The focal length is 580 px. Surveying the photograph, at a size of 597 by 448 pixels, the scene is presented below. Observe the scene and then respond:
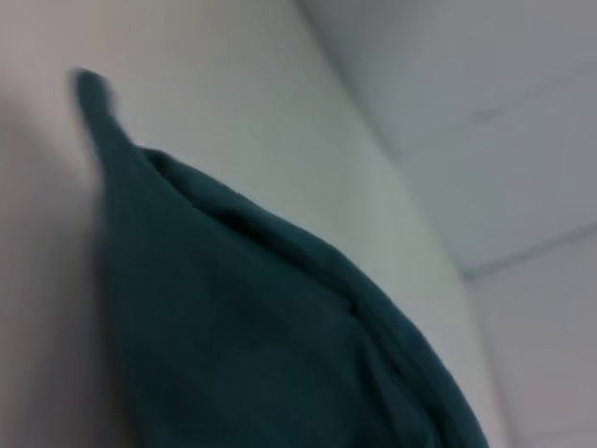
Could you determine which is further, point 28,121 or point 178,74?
point 178,74

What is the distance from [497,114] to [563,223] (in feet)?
1.02

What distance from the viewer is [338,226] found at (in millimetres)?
636

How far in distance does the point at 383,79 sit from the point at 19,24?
698 millimetres

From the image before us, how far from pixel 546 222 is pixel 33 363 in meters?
1.09

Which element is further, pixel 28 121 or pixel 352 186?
pixel 352 186

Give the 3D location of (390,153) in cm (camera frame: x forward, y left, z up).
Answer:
(103.0, -16.3, 12.4)

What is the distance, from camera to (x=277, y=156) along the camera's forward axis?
0.56 metres

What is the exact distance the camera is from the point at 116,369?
0.27 m

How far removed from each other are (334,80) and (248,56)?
31.8cm

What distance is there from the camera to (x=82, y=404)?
0.24m

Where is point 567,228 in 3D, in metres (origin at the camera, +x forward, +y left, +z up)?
(1.157, -0.527, -0.009)

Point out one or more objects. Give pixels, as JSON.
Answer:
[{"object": "gathered cloth", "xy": [261, 338]}]

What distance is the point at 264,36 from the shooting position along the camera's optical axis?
2.205 ft

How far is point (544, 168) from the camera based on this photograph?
3.458 ft

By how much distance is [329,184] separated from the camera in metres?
0.67

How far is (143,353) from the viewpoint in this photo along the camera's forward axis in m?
0.28

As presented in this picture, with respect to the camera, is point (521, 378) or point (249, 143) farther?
point (521, 378)
